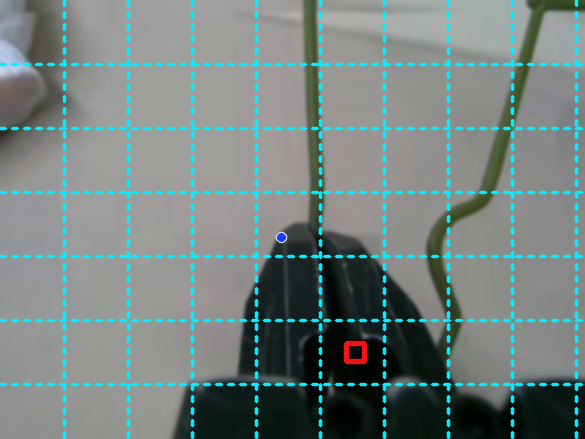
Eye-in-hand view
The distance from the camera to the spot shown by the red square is 6 centimeters.
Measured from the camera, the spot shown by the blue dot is 8 centimeters away.
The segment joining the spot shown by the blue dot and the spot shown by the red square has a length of 3 centimeters.
